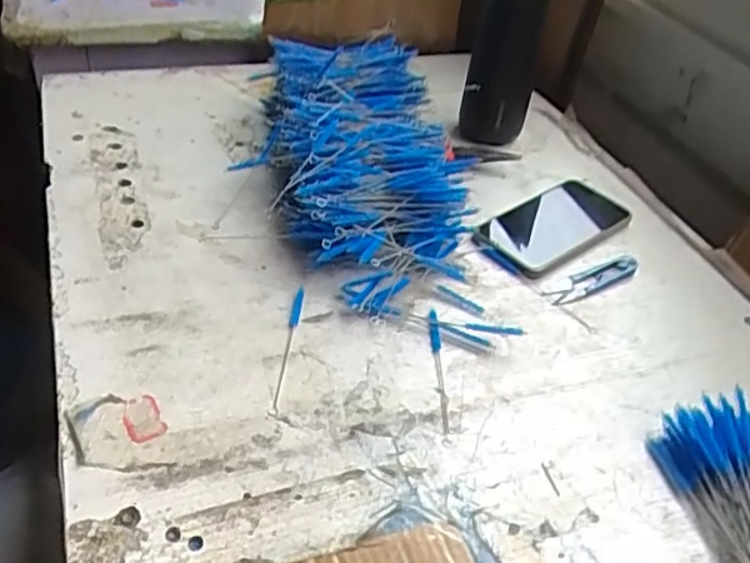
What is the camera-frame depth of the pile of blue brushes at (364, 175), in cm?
67.5
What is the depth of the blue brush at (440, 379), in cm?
52.0
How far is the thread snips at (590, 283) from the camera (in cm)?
62.0
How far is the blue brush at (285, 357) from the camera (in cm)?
52.2
